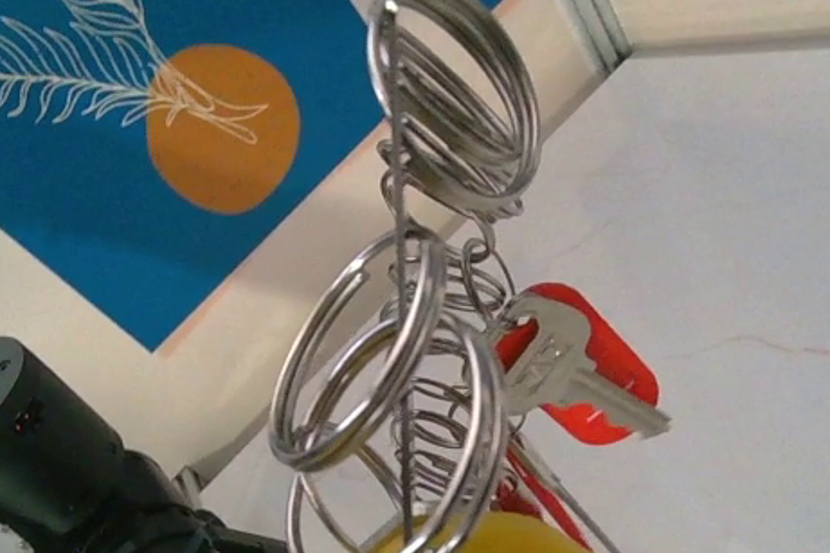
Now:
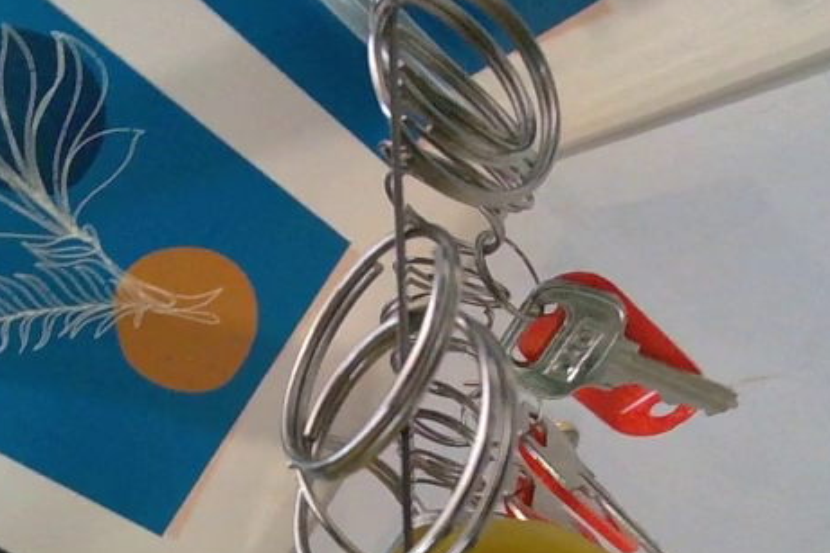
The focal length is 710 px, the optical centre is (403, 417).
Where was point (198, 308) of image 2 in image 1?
[238, 122]
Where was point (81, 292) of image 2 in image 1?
[115, 70]
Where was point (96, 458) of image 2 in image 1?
[99, 257]
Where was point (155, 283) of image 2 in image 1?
[197, 81]
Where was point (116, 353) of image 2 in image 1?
[141, 149]
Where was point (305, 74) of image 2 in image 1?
out of view
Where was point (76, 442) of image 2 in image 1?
[82, 234]
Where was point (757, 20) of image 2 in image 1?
out of view
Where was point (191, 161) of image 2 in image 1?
out of view
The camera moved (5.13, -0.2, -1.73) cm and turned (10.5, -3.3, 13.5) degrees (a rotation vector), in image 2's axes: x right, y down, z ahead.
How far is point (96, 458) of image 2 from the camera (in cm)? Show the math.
Same point in image 1: (99, 257)
Lens distortion: small
With the camera's turn undone = (99, 257) rotated by (-10.5, 3.3, -13.5) degrees = (137, 458)
Shift in x = 137 - 96 = 41 px
Pixels from centre = 137 - 403 = -266 px
Depth = (focal length · move right - pixels from centre · move ahead) / shift = (710 · 5.13 - (-266) · (-1.73)) / 41 = (3642.3 - 460.18) / 41 = 3182.12 / 41 = 77.6 cm
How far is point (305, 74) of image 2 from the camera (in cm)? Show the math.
Same point in image 1: out of view, so can't triangulate
Depth by eye ≈ 82.2 cm
